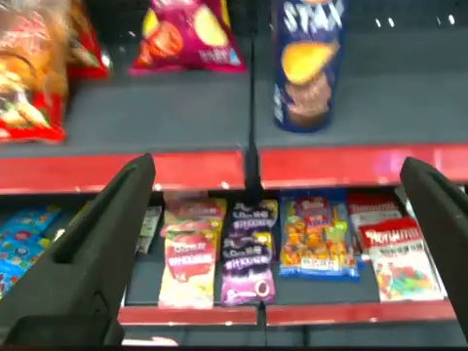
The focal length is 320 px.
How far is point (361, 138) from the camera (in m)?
0.323
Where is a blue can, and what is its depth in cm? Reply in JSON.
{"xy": [307, 19], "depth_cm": 25.2}
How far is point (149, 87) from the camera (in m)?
0.432
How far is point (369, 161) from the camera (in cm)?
32.2
